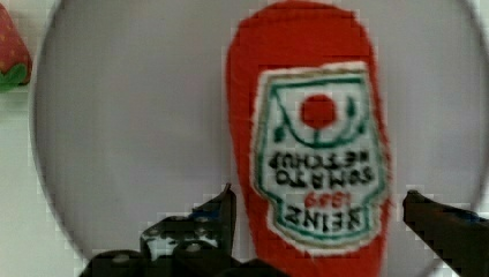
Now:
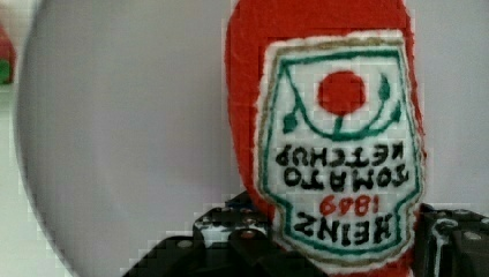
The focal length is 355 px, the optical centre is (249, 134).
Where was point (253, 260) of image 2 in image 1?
on the gripper
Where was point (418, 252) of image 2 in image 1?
moved
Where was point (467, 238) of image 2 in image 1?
on the gripper
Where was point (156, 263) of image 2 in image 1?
on the gripper
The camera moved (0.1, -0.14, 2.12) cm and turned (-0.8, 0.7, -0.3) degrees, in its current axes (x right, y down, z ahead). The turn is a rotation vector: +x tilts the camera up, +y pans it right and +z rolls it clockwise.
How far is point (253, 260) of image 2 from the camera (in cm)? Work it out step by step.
In image 1: it moves with the camera, so can't triangulate
Depth ≈ 9.4 cm
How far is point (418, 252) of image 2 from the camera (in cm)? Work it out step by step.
In image 1: it moved, so can't triangulate
Depth ≈ 12.7 cm
